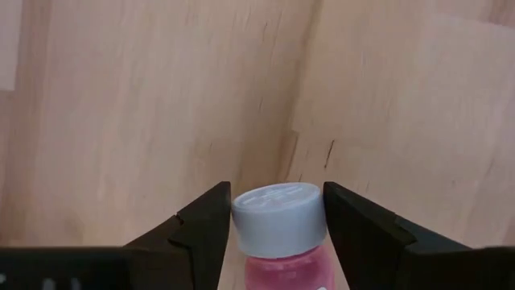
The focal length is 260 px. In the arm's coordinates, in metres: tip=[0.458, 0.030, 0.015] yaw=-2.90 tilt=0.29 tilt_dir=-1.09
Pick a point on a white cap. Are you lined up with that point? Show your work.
White cap: at (278, 210)
Going straight down, the gripper lands at: (280, 191)
Error right in the image ~ -0.002 m
Error up in the image ~ -0.003 m
Image right, in the arm's axes = (cos(yaw), sin(yaw)) = (cos(-2.90), sin(-2.90)) = (-0.971, -0.239)
Image up, in the arm's axes = (-sin(yaw), cos(yaw)) = (0.239, -0.971)
Move = error right * image right + error up * image up = -0.002 * (-0.971, -0.239) + (-0.003) * (0.239, -0.971) = (0.001, 0.003) m
Target = tip + move = (0.458, 0.030) + (0.001, 0.003) = (0.459, 0.033) m
Length of the move = sqrt(0.001**2 + 0.003**2) = 0.003 m
Lined up (within 0.02 m)? 0.003 < 0.02, so yes
